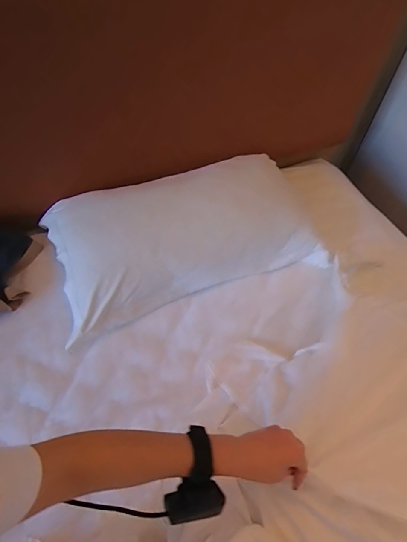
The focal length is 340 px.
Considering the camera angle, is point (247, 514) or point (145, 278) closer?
point (247, 514)

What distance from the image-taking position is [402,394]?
0.55 m

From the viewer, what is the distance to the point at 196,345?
834 mm

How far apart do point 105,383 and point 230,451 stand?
0.45m

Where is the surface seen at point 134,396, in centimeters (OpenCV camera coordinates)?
(-15.9, 29.0, 77.4)

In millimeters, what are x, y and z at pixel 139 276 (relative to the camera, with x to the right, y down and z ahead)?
(-158, 13, 828)

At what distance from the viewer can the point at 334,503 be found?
0.46 meters

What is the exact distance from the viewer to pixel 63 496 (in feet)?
1.13

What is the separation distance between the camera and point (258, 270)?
945 mm

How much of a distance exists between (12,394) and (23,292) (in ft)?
0.83

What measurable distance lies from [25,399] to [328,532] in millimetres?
632

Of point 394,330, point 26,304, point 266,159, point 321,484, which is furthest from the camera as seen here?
point 266,159

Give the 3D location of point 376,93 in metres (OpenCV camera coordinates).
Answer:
(0.682, -0.700, 1.321)

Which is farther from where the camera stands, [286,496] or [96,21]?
[286,496]

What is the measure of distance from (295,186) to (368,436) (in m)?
0.82

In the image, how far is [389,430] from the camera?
1.685 feet

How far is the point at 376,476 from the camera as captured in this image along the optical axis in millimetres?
474

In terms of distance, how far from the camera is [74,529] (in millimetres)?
624

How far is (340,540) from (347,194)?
1.04m

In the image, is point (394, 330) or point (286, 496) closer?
point (286, 496)

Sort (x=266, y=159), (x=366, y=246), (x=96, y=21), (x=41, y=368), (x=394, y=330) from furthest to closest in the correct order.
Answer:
(x=266, y=159), (x=366, y=246), (x=41, y=368), (x=394, y=330), (x=96, y=21)

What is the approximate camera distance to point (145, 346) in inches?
32.36

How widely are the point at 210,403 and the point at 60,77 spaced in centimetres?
65.9
